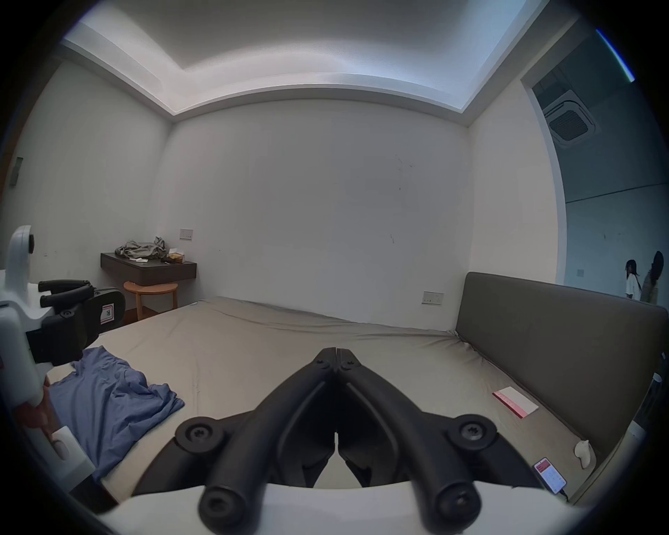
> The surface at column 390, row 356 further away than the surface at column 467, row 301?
no
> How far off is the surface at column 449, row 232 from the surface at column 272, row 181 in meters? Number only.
1.44
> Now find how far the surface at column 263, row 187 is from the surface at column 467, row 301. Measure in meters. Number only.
1.80
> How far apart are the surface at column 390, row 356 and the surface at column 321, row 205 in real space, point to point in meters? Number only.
1.10
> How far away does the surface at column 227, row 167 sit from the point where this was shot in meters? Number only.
1.45
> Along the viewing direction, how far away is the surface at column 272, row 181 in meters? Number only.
1.43
